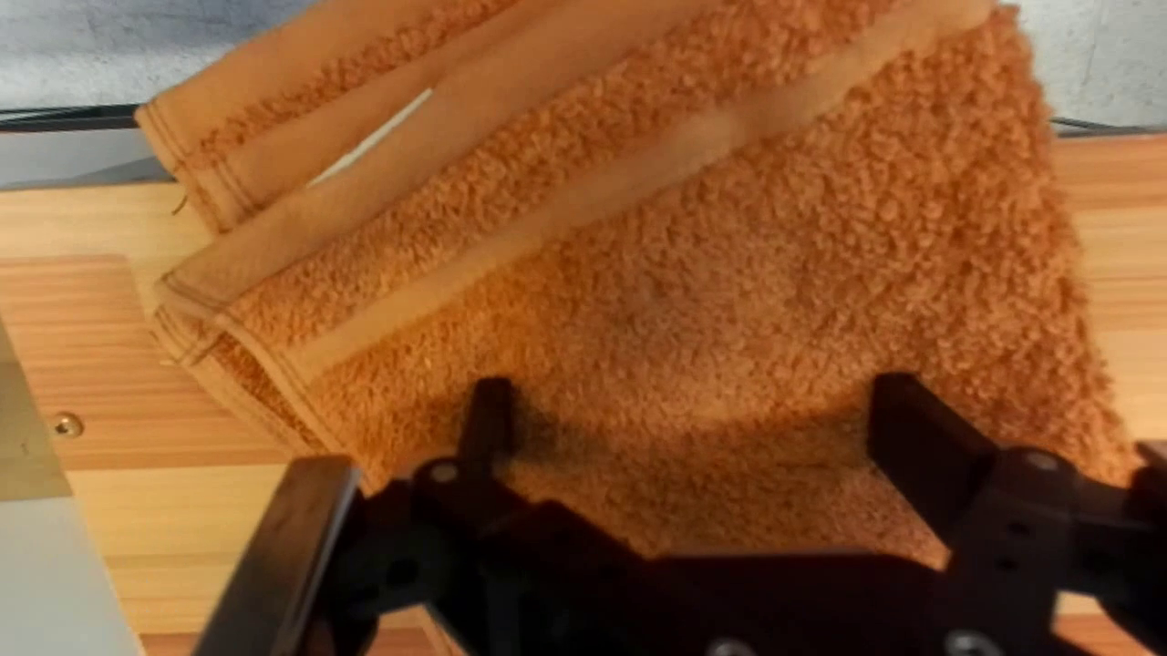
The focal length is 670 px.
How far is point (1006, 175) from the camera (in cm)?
13.9
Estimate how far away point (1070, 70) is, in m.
0.69
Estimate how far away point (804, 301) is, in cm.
14.9
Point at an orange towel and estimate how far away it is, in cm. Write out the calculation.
Location: (692, 302)
Edges: (159, 281), (1081, 281)
Size in pixels = 1081 - 159 = 922 px
Real size: about 20.5 cm
Distance from the camera = focal length * real size / size in pixels = 670 * 20.5 / 922 = 14.9 cm
